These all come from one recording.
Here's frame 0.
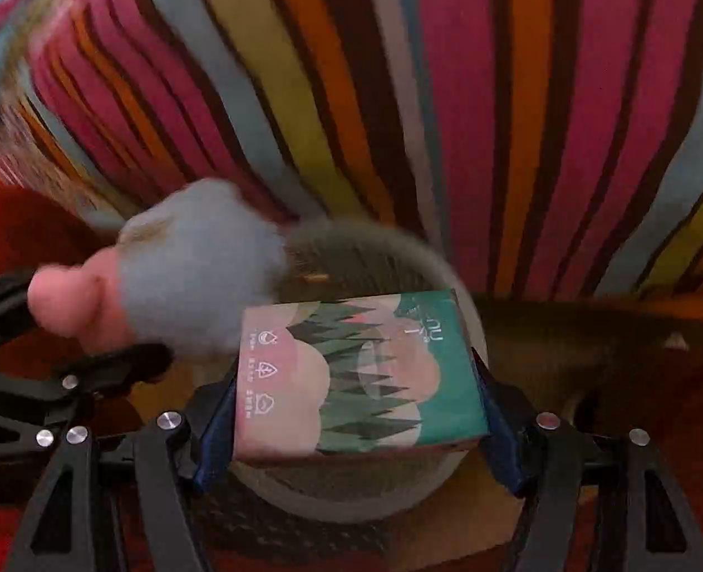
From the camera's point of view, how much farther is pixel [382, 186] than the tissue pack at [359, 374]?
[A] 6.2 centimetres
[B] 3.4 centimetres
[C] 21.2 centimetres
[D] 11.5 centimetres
[D] 11.5 centimetres

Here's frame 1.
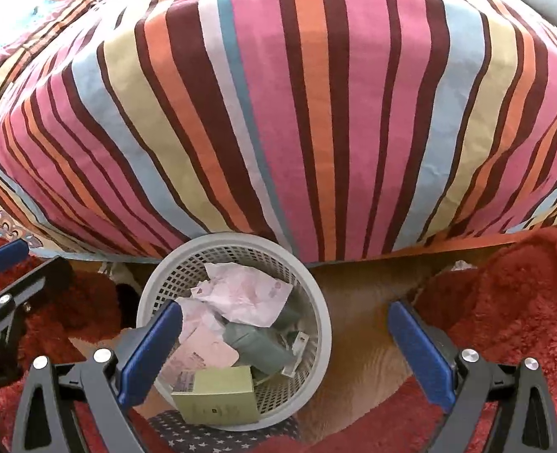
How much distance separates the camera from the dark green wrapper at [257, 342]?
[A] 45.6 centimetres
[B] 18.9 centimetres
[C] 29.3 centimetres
[C] 29.3 centimetres

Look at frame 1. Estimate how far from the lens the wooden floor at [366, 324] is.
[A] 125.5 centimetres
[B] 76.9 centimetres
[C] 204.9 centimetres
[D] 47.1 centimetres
[D] 47.1 centimetres

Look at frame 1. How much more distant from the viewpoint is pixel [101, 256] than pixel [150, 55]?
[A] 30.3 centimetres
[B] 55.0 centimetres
[A] 30.3 centimetres

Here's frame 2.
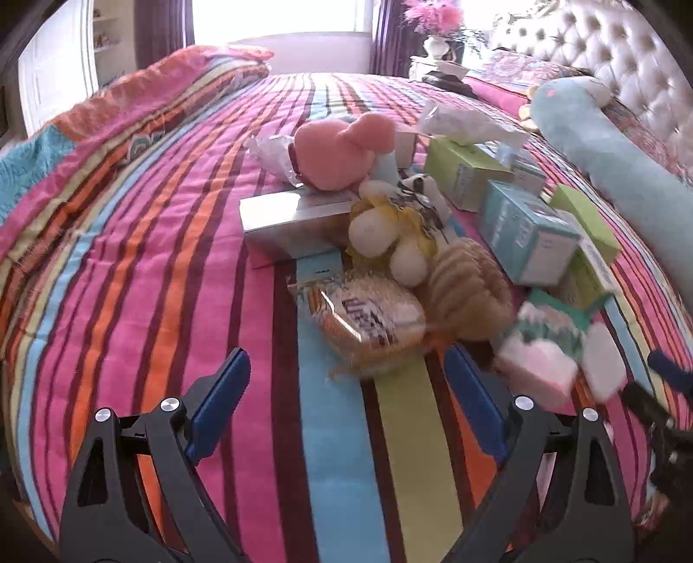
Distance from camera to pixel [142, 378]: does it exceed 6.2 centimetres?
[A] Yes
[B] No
[A] Yes

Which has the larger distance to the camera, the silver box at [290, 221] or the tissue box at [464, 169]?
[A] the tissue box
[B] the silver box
[A] the tissue box

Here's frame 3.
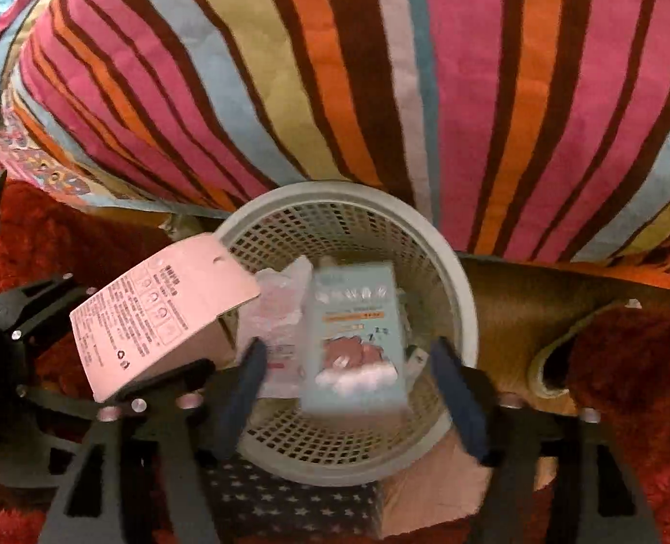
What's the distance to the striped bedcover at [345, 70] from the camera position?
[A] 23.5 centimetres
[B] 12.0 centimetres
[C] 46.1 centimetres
[B] 12.0 centimetres

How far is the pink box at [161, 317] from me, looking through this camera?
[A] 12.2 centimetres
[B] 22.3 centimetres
[A] 12.2 centimetres

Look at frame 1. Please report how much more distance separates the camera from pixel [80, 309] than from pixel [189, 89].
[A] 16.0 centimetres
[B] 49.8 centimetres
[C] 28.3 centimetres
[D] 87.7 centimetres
[A] 16.0 centimetres

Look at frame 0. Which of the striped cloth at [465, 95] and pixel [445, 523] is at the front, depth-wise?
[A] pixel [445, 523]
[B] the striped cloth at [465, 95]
[B] the striped cloth at [465, 95]

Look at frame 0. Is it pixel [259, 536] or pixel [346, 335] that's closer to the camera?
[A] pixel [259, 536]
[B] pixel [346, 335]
[B] pixel [346, 335]

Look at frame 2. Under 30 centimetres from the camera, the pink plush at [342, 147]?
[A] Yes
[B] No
[A] Yes

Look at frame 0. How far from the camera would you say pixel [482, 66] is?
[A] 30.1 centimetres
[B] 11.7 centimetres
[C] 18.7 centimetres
[B] 11.7 centimetres

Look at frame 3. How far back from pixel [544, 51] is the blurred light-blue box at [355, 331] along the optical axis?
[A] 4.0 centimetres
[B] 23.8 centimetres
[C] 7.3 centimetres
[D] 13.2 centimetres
[C] 7.3 centimetres

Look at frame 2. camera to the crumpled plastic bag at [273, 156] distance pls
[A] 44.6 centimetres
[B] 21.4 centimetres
[B] 21.4 centimetres

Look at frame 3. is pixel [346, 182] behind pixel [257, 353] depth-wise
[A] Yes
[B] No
[A] Yes

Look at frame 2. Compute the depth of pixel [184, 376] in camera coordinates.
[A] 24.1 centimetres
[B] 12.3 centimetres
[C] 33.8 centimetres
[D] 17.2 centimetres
[B] 12.3 centimetres

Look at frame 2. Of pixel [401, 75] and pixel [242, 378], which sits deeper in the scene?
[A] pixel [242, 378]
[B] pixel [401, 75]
[B] pixel [401, 75]

